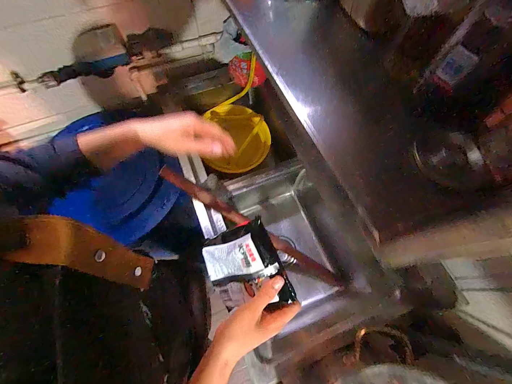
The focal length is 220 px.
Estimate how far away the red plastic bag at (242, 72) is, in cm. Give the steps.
Endpoints: (237, 55), (254, 87)
True size ≈ 12.9 cm
Apparent size = √((254 - 237)² + (87 - 55)²) = 36 px
Depth = focal length × true size / apparent size = 220 × 12.9 / 36 = 78.8 cm
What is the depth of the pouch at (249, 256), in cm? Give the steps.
Endpoints: (249, 220), (288, 304)
True size ≈ 14.6 cm
Apparent size = √((288 - 249)² + (304 - 220)²) = 93 px
Depth = focal length × true size / apparent size = 220 × 14.6 / 93 = 34.5 cm
